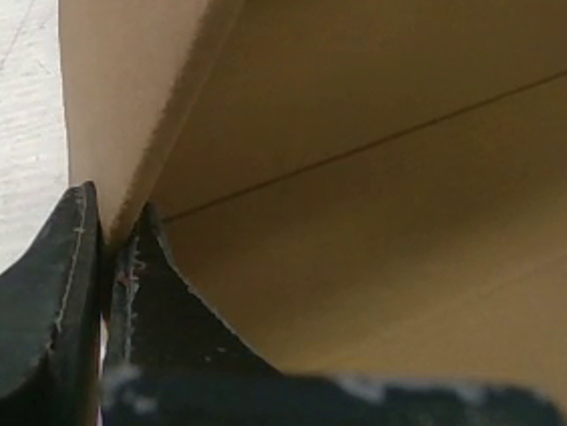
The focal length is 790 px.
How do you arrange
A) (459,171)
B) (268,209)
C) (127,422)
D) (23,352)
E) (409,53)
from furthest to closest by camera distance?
(459,171) → (268,209) → (409,53) → (23,352) → (127,422)

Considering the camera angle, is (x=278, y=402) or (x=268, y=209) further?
(x=268, y=209)

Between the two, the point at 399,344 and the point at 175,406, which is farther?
the point at 399,344

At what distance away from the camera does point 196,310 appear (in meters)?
0.092

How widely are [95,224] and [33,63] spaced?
0.203 meters

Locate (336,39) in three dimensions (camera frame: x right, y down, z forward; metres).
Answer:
(0.014, -0.046, 0.210)

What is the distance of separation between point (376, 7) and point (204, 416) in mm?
186

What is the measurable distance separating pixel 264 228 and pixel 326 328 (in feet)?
0.117

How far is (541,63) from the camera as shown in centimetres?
28.5

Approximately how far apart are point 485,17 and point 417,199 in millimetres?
64

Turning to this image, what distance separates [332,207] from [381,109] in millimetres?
35

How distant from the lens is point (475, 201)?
0.906ft

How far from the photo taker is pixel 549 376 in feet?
0.846

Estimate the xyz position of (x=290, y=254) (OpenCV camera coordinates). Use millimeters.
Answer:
(1, 12, 255)

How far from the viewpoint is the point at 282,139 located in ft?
0.796

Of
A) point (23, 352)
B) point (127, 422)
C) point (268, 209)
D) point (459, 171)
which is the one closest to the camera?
point (127, 422)

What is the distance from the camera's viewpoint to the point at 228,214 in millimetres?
255

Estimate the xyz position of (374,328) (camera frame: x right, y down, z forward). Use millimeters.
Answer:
(26, 34, 251)

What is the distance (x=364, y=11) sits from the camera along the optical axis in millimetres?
204

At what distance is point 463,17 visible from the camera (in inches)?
9.13

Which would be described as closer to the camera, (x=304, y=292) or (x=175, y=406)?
(x=175, y=406)

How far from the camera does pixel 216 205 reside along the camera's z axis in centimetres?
25.5
